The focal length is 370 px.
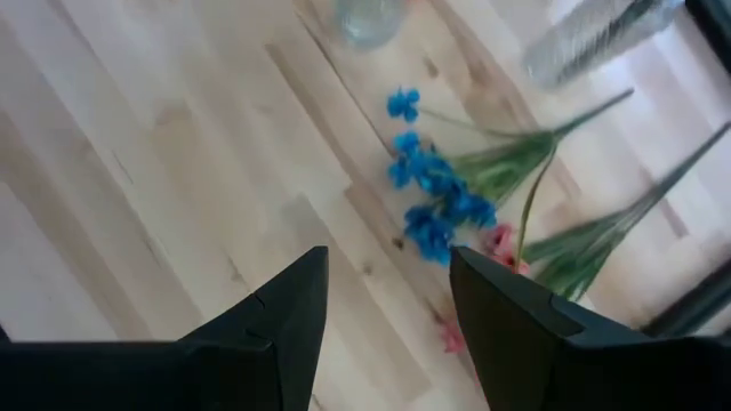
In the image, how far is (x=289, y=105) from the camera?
0.350m

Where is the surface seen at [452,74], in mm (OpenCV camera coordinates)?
(89, -128, 367)

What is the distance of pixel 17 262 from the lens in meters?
0.320

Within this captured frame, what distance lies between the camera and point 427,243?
13.68 inches

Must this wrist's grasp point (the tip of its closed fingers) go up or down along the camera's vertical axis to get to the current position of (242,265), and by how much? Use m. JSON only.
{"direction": "down", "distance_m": 0.038}

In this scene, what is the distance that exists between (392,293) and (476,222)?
0.103 meters

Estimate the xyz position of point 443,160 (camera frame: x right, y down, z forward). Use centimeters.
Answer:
(7.5, -4.1, 34.6)

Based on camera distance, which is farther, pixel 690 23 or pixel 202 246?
pixel 690 23

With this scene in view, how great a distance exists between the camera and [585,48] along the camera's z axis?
0.313 metres

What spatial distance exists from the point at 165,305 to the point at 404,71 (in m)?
0.313

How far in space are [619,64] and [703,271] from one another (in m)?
0.232

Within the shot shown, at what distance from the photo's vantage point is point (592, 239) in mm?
364

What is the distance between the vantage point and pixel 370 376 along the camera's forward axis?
343mm

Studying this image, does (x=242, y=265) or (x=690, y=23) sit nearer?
(x=242, y=265)

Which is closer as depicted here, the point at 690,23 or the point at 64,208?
the point at 64,208

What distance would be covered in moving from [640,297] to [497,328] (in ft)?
1.288

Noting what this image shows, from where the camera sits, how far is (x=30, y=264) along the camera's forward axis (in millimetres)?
321

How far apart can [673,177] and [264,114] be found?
42.4 cm

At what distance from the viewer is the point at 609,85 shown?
38.2 centimetres

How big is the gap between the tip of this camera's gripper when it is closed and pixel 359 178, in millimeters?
247

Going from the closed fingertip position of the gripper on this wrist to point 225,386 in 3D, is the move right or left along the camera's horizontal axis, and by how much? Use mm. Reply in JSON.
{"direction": "left", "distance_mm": 26}

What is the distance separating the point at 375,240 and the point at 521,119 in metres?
0.192

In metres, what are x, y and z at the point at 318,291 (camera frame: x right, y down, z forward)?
(-0.011, 0.020, 0.086)

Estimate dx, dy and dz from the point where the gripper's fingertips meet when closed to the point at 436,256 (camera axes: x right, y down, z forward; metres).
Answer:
(0.058, 0.031, 0.240)

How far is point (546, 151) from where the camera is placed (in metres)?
0.371
